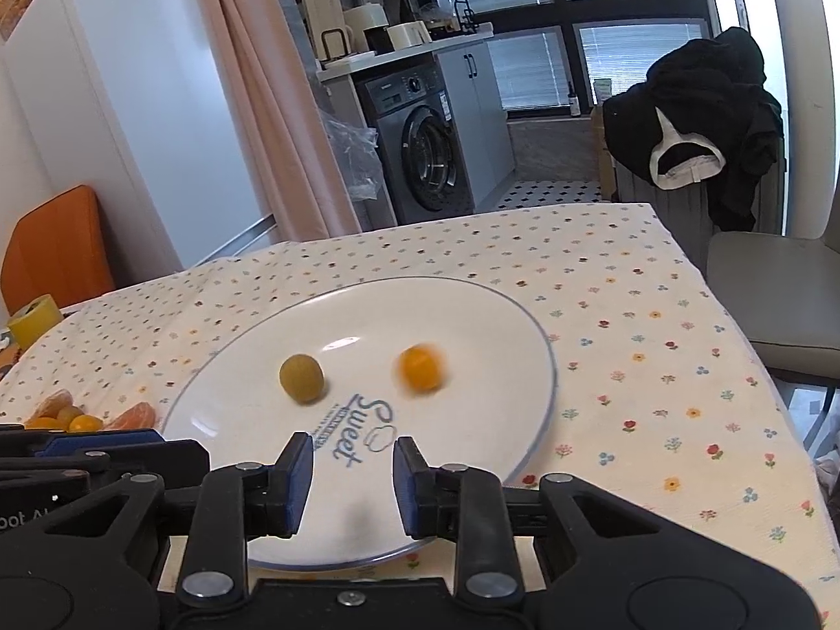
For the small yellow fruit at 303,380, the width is 3 centimeters.
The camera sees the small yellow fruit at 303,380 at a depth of 28 centimeters.
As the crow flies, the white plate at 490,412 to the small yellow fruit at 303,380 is 11 centimeters.
